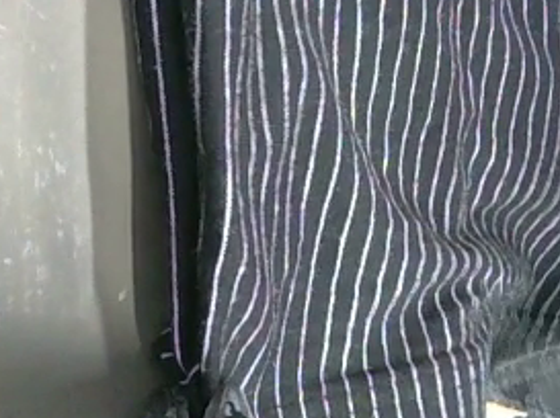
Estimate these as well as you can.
Input: Work out how far pixel (x=257, y=357) is from the camera's viewpoint. Roughly is fine.
Output: 15 cm
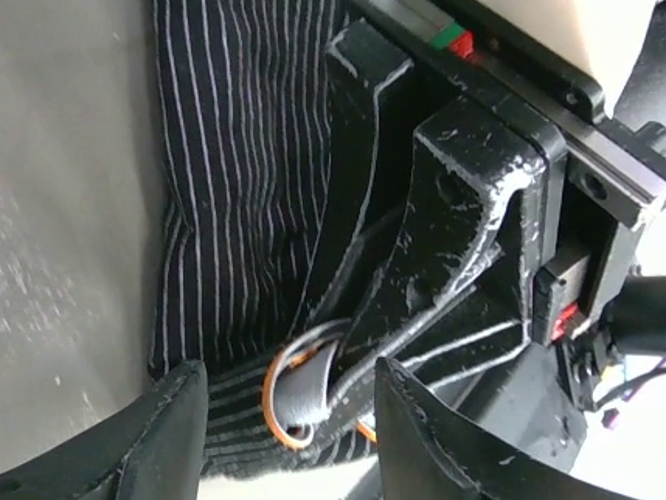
Input: Work out how far pixel (x=539, y=224) is from the camera's viewpoint. Roughly is fine.
Output: 13 cm
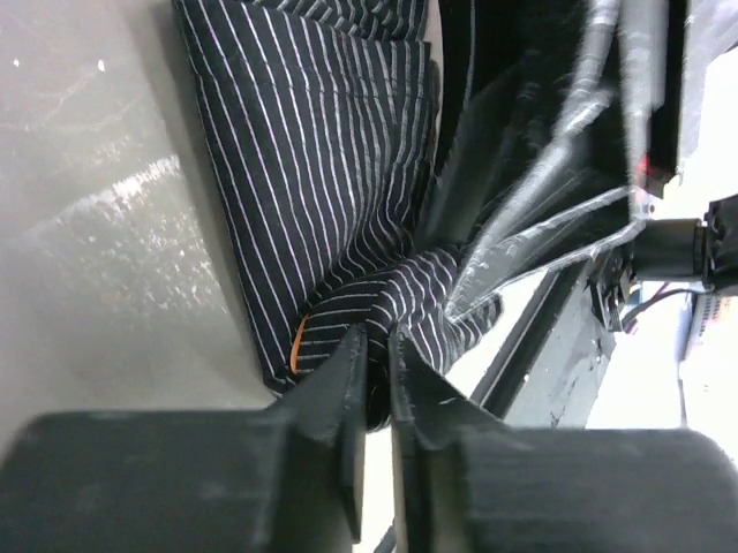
Input: Work out how far pixel (x=168, y=370) is from the camera's viewpoint. Roughly is fine.
Output: 13 cm
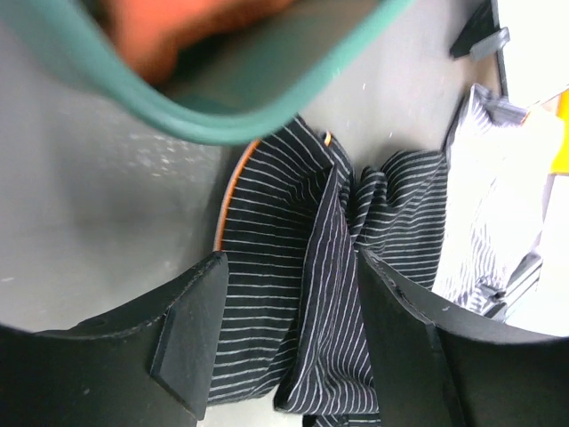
Input: Work out how far pixel (x=367, y=304) is from the camera's viewpoint. Roughly is fine.
Output: 13 cm
